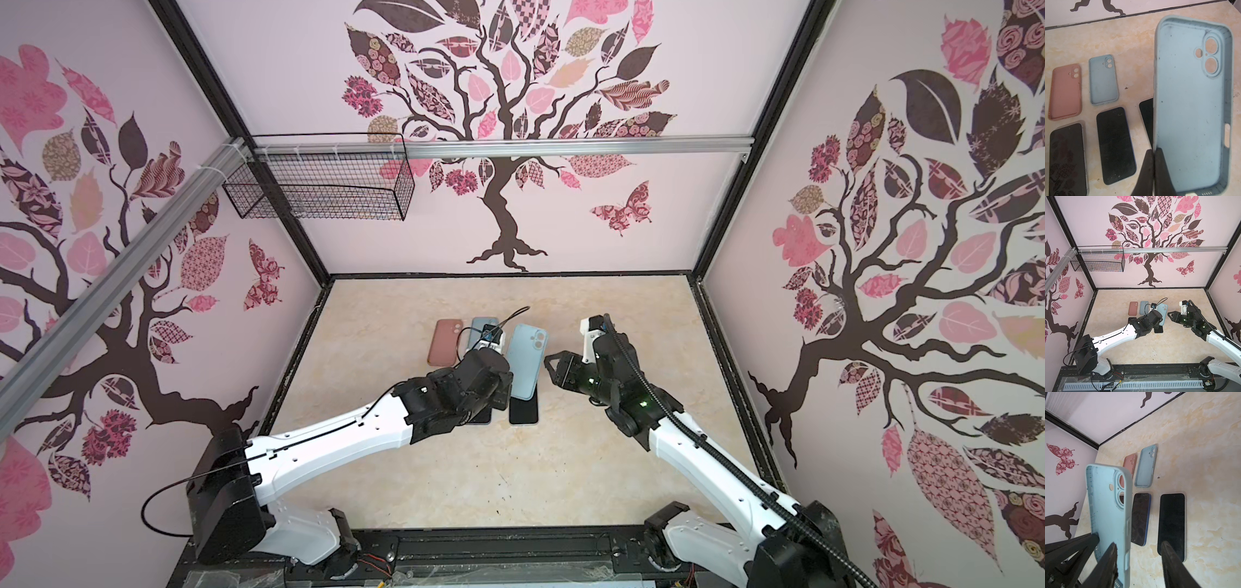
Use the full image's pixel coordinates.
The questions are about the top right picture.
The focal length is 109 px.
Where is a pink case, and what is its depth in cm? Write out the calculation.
Pixel: (1065, 91)
Endpoints: (1065, 65), (1065, 118)
Size in pixels = 118 - 65 = 53 px
Actual size ~ 15.3 cm
Distance from the camera = focal length * actual size / size in pixels = 109 * 15.3 / 53 = 31.5 cm
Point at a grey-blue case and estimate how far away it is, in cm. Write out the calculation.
Pixel: (1103, 81)
Endpoints: (1089, 81), (1116, 77)
Size in pixels = sqrt((1116 - 1089)**2 + (81 - 77)**2) = 27 px
Actual size ~ 7.6 cm
Distance from the camera = focal length * actual size / size in pixels = 109 * 7.6 / 27 = 30.7 cm
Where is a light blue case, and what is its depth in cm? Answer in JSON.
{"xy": [1189, 110], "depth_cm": 10.3}
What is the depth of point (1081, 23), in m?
0.43
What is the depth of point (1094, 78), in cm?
32.1
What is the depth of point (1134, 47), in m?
0.38
